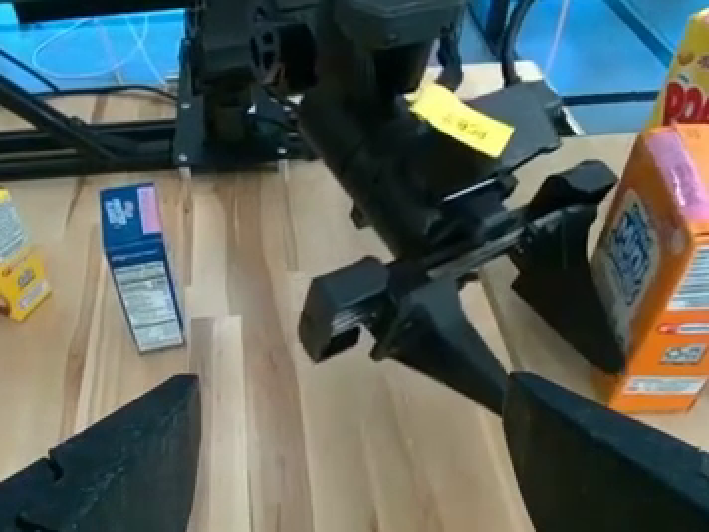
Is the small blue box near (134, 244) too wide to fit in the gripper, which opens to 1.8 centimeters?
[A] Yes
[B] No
[A] Yes
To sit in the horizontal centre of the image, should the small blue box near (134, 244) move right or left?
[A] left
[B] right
[B] right
